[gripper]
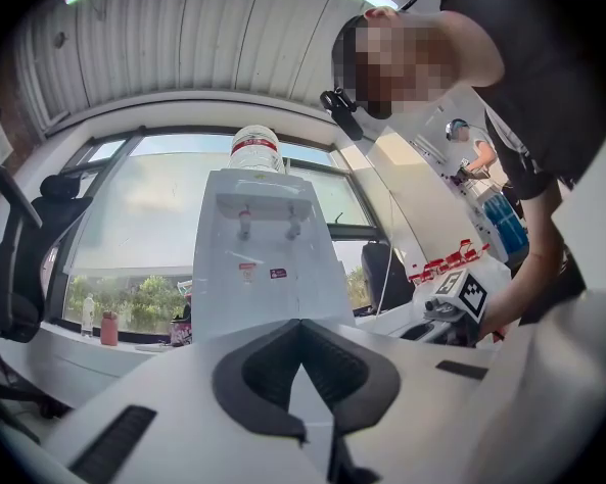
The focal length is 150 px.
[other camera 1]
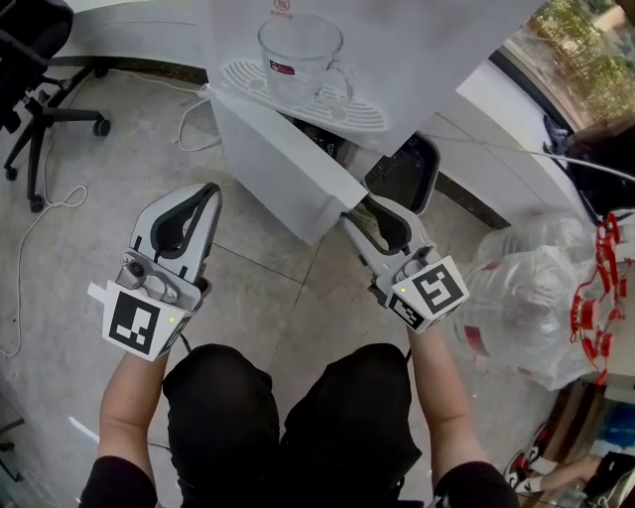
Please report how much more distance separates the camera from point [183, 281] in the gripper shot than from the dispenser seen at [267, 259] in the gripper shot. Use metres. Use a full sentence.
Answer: Along the optical axis, point [183, 281] in the gripper shot is offset behind the dispenser seen at [267, 259] in the gripper shot by 0.40 meters.
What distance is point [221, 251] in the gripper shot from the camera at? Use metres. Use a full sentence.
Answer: The camera depth at point [221, 251] in the gripper shot is 0.27 meters.
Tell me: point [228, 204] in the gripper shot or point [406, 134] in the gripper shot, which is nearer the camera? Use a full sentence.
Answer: From the camera's viewpoint, the closer of point [228, 204] in the gripper shot and point [406, 134] in the gripper shot is point [228, 204] in the gripper shot.
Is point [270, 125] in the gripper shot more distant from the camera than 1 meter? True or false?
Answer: true
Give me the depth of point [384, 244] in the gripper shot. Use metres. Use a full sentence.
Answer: Point [384, 244] in the gripper shot sits 1.10 meters from the camera.
